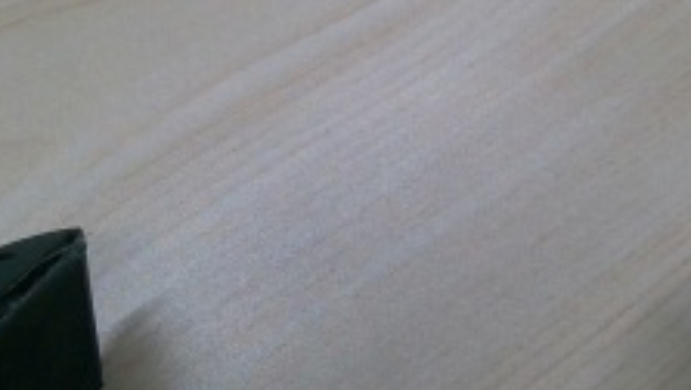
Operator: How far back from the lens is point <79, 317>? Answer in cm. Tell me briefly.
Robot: It's 8.3 cm away.
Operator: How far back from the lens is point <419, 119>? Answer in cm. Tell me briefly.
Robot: It's 12.2 cm away.
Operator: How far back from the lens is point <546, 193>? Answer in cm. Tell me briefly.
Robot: It's 11.4 cm away.
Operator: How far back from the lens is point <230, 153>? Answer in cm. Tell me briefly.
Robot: It's 11.9 cm away.
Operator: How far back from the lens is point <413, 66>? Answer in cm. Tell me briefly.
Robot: It's 12.7 cm away.
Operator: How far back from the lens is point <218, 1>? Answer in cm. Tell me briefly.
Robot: It's 13.5 cm away.
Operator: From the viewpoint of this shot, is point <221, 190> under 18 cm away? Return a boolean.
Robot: True
